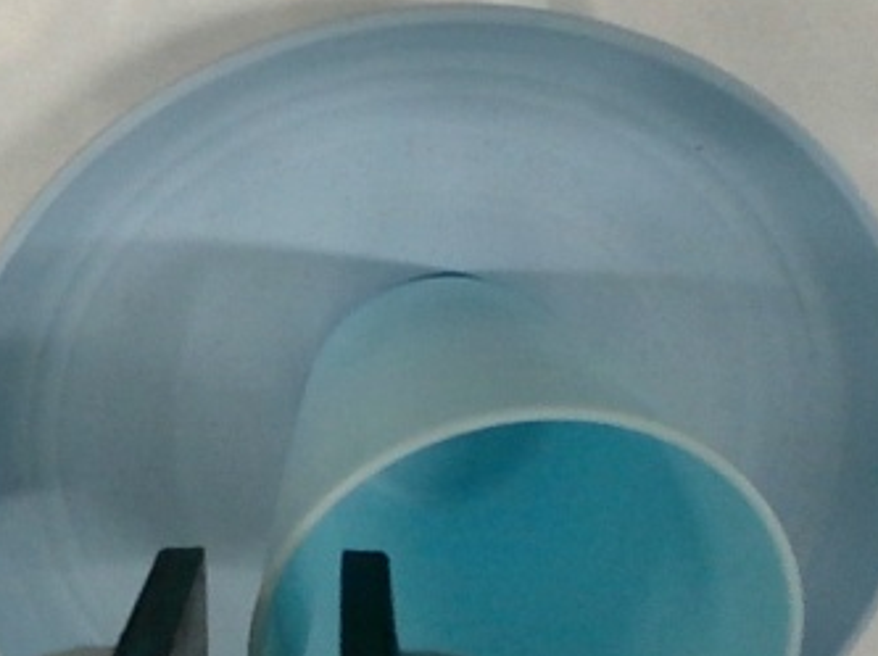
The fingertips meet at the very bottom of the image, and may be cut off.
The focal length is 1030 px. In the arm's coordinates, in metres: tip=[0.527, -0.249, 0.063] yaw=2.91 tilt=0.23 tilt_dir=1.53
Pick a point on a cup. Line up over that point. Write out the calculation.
Cup: at (573, 544)
Going straight down, the gripper lands at: (271, 472)
Offset right in the picture: about 0.058 m
Offset up in the picture: about -0.002 m
Picture right, in the arm's axes = (cos(yaw), sin(yaw)) = (cos(2.91), sin(2.91)) = (-0.973, 0.230)
Picture up, in the arm's axes = (-sin(yaw), cos(yaw)) = (-0.230, -0.973)
Move = offset right * picture right + offset up * picture up = 0.058 * (-0.973, 0.230) + (-0.002) * (-0.230, -0.973) = (-0.056, 0.015) m
New position = tip + move = (0.527, -0.249) + (-0.056, 0.015) = (0.471, -0.234) m
Distance to move = sqrt((-0.056)^2 + 0.015^2) = 0.058 m
Lined up before moving (within 0.02 m)? 0.058 >= 0.02, so no
